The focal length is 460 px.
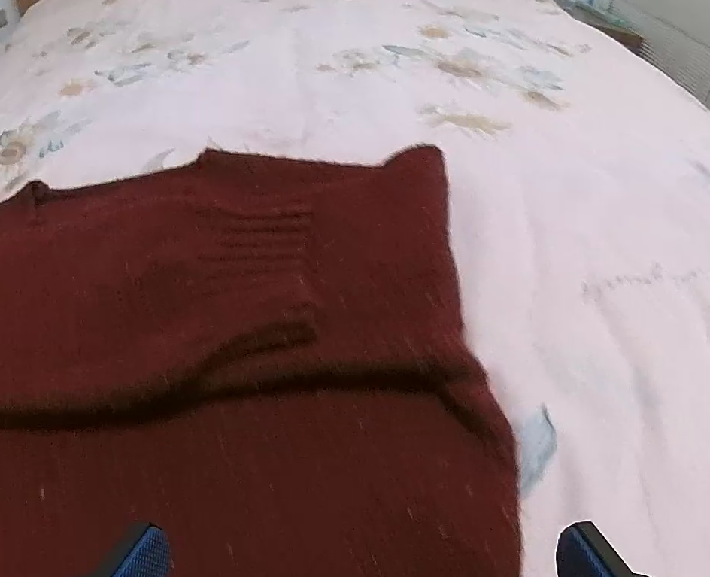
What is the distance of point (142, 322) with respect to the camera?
0.24 metres

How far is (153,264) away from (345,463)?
0.17 meters

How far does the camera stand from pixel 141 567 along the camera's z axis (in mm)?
82

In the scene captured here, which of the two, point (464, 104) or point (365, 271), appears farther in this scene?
point (464, 104)

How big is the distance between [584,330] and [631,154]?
0.26 metres

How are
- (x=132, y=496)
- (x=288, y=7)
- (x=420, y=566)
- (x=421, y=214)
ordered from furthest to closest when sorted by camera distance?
(x=288, y=7) → (x=421, y=214) → (x=132, y=496) → (x=420, y=566)

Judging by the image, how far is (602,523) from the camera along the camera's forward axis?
164 millimetres

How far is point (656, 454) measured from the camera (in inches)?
7.28

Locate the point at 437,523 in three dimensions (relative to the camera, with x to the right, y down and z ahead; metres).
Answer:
(0.033, 0.091, 0.163)

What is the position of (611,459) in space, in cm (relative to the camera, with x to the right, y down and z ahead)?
(12.3, 7.5, 18.5)

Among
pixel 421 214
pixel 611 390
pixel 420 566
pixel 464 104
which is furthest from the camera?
pixel 464 104

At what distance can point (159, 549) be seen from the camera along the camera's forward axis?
0.302ft

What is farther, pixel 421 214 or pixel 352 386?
pixel 421 214

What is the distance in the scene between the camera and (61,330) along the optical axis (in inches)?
9.48

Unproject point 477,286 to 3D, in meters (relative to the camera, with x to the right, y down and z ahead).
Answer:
(0.070, -0.003, 0.260)

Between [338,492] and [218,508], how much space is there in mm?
51

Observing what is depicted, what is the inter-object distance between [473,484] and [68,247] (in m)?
0.31

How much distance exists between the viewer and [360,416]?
0.20 m

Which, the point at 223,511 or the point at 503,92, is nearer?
the point at 223,511

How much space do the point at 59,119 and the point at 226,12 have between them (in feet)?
1.59

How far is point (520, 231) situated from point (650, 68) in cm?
66.9

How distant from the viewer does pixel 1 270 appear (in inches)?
11.16

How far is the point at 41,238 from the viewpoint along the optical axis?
303mm
